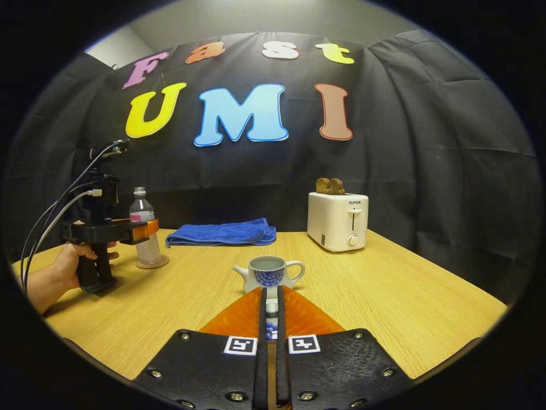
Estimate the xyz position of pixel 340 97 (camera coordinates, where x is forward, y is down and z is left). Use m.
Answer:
(0.625, -0.536, -0.298)

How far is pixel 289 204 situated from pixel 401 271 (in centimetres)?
46.4

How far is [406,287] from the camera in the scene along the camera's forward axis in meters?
0.233

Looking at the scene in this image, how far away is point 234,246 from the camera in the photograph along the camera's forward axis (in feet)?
1.754

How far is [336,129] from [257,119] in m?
0.313

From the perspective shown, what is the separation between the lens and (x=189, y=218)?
673 millimetres

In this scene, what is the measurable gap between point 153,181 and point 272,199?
49.9cm

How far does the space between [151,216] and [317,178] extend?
56.6 centimetres

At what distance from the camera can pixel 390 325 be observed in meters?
0.152

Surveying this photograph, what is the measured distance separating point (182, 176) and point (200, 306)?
1.838 feet

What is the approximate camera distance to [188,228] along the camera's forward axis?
0.598 meters

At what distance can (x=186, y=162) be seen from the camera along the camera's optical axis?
62.6cm

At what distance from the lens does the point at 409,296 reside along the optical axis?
205 millimetres

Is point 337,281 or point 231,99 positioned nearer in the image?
point 337,281

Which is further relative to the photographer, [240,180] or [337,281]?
[240,180]

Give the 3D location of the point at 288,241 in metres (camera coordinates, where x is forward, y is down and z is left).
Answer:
(0.575, 0.134, -0.049)

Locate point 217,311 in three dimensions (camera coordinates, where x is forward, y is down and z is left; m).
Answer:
(0.220, 0.179, 0.082)

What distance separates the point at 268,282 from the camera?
24.5 cm

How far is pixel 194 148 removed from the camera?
2.033 feet

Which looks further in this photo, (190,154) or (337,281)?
(190,154)

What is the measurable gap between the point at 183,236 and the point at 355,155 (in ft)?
2.379
